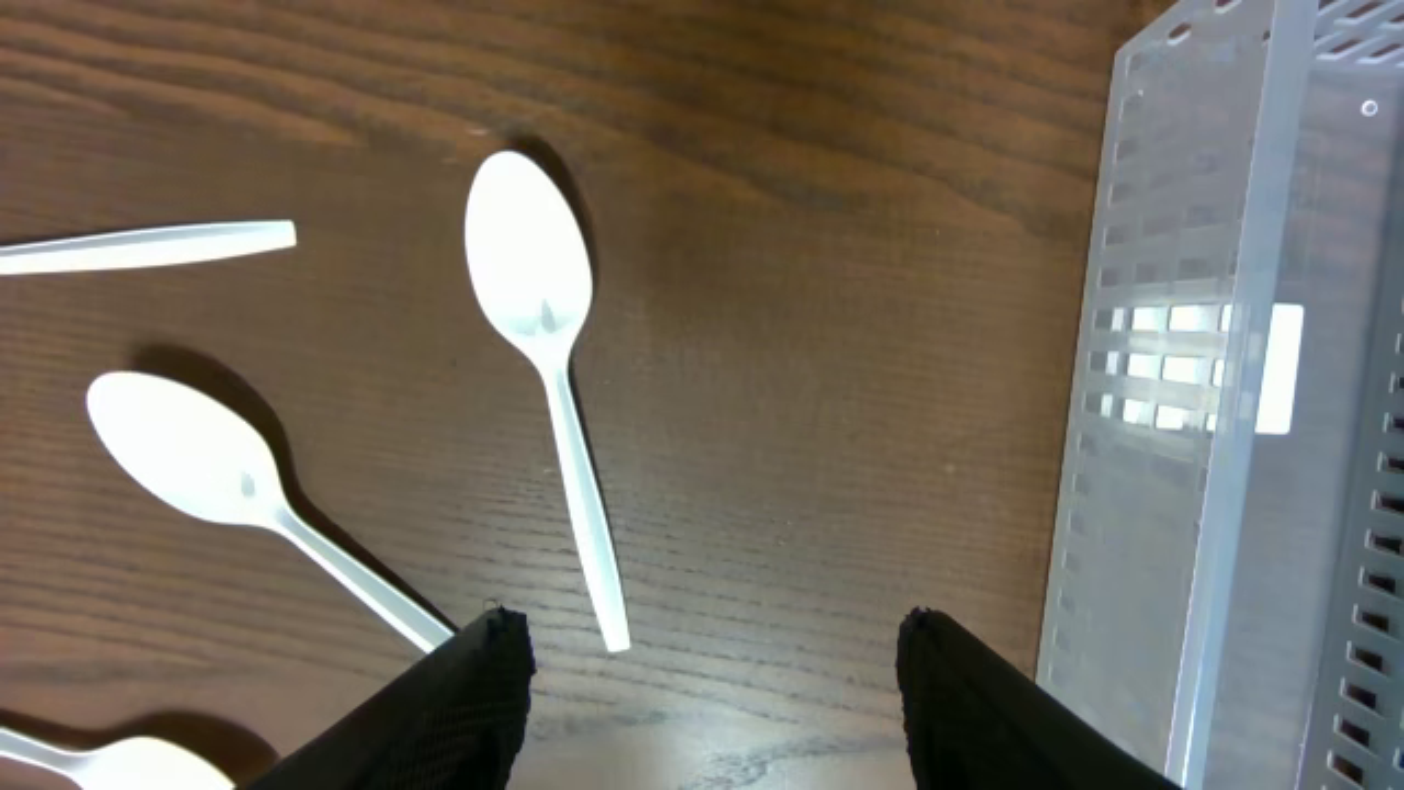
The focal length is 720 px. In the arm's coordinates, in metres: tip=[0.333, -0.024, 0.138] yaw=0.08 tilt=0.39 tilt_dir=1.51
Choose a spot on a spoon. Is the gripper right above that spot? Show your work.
Spoon: at (178, 439)
Going straight down, the gripper lands at: (681, 463)
Gap right in the image ≈ -0.162 m
Gap up in the image ≈ 0.009 m
Image right, in the arm's axes = (cos(yaw), sin(yaw)) = (cos(0.08), sin(0.08)) = (0.997, 0.080)
Image up, in the arm's axes = (-sin(yaw), cos(yaw)) = (-0.080, 0.997)
Move = gap right * image right + gap up * image up = -0.162 * (0.997, 0.080) + 0.009 * (-0.080, 0.997) = (-0.162, -0.004) m
Target = tip + move = (0.333, -0.024) + (-0.162, -0.004) = (0.171, -0.028) m
Length of the move = sqrt((-0.162)^2 + (-0.004)^2) = 0.162 m
Lined up (within 0.02 m)? 0.162 >= 0.02, so no
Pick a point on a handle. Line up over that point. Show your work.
Handle: at (578, 472)
Going straight down, the gripper lands at: (681, 463)
Gap right in the image ≈ -0.035 m
Gap up in the image ≈ -0.003 m
Image right, in the arm's axes = (cos(yaw), sin(yaw)) = (cos(0.08), sin(0.08)) = (0.997, 0.080)
Image up, in the arm's axes = (-sin(yaw), cos(yaw)) = (-0.080, 0.997)
Move = gap right * image right + gap up * image up = -0.035 * (0.997, 0.080) + (-0.003) * (-0.080, 0.997) = (-0.035, -0.006) m
Target = tip + move = (0.333, -0.024) + (-0.035, -0.006) = (0.298, -0.030) m
Length of the move = sqrt((-0.035)^2 + (-0.006)^2) = 0.036 m
Lined up already (within 0.02 m)? 0.036 >= 0.02, so no
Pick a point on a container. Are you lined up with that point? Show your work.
Container: at (1269, 233)
Going straight down, the gripper lands at: (681, 463)
Gap right in the image ≈ 0.130 m
Gap up in the image ≈ 0.068 m
Image right, in the arm's axes = (cos(yaw), sin(yaw)) = (cos(0.08), sin(0.08)) = (0.997, 0.080)
Image up, in the arm's axes = (-sin(yaw), cos(yaw)) = (-0.080, 0.997)
Move = gap right * image right + gap up * image up = 0.130 * (0.997, 0.080) + 0.068 * (-0.080, 0.997) = (0.124, 0.078) m
Target = tip + move = (0.333, -0.024) + (0.124, 0.078) = (0.457, 0.054) m
Length of the move = sqrt(0.124^2 + 0.078^2) = 0.146 m
Lined up (within 0.02 m)? 0.146 >= 0.02, so no
